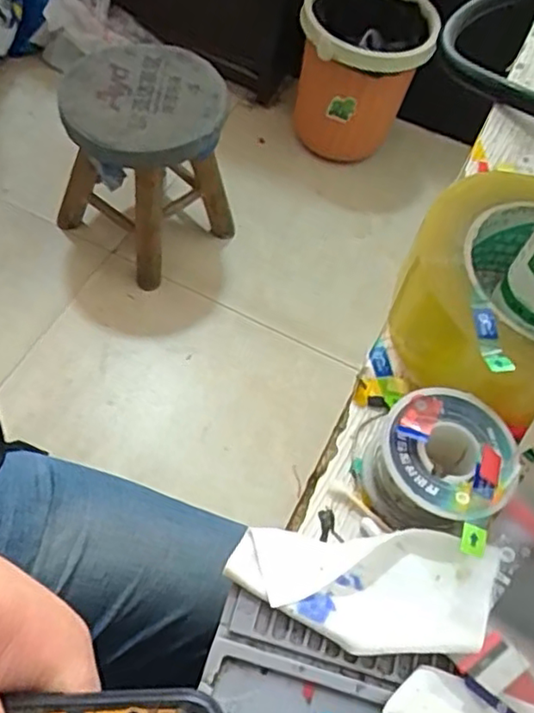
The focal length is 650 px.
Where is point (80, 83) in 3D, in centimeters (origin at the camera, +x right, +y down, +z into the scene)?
(-29.1, -42.4, 102.0)

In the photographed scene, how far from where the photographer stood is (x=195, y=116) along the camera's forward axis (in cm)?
101.3

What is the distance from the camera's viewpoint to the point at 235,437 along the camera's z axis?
1.078 m

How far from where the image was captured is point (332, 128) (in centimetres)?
147.6

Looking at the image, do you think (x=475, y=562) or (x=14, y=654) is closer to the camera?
(x=14, y=654)

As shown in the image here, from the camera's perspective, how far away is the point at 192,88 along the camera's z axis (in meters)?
1.039

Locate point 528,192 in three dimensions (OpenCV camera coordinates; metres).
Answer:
(0.125, -0.078, 0.313)

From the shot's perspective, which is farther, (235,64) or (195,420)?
(235,64)

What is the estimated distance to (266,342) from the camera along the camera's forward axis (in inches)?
47.94

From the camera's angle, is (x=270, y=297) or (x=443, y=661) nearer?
(x=443, y=661)

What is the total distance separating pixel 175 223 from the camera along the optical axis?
51.27 inches

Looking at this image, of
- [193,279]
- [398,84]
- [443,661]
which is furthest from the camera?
[398,84]

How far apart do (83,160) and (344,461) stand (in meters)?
1.014

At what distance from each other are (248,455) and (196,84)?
0.600m

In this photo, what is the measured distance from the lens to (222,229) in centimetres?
128.6

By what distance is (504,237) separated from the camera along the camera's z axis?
32.9cm

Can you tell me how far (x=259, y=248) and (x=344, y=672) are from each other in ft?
3.774

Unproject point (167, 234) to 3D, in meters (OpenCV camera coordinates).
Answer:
(-0.197, -0.240, 1.285)

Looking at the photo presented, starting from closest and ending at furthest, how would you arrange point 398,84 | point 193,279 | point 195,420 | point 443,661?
point 443,661 → point 195,420 → point 193,279 → point 398,84

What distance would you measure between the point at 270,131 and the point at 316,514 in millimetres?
1349

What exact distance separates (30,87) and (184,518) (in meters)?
1.236

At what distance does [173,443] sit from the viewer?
1.054m

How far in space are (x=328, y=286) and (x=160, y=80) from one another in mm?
493
